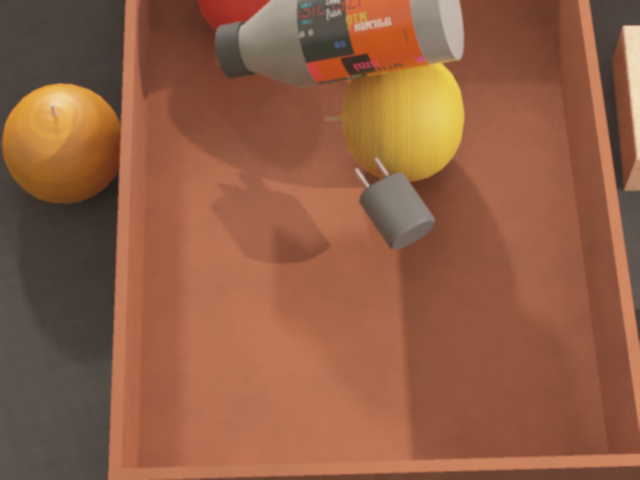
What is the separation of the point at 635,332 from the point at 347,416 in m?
0.160

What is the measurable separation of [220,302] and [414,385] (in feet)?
0.385

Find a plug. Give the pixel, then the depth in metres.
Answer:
(395, 208), 0.781 metres

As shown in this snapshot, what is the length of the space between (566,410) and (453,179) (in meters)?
0.153

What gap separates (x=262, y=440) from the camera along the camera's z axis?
0.776m

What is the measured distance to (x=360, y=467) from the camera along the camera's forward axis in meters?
0.694

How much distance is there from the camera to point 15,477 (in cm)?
76.9

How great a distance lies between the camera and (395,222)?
2.552 feet

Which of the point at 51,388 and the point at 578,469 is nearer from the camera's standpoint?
the point at 578,469

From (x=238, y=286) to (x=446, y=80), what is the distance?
6.40 inches

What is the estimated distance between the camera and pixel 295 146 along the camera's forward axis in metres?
0.861

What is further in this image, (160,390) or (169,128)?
(169,128)

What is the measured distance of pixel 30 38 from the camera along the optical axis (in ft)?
2.951

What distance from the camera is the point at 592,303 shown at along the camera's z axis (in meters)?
0.806

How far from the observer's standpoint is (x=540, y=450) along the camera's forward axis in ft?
2.541

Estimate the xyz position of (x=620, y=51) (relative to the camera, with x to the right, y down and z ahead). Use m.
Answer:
(0.178, -0.112, 0.869)

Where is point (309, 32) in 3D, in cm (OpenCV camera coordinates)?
(-0.6, -10.9, 77.2)
